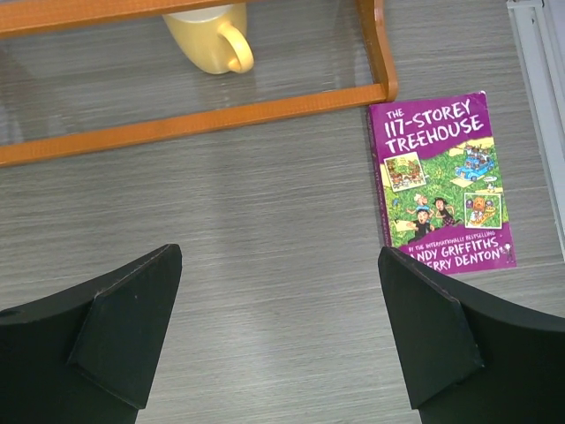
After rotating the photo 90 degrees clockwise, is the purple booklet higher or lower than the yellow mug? Lower
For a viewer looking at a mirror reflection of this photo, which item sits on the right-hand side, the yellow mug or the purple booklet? The yellow mug
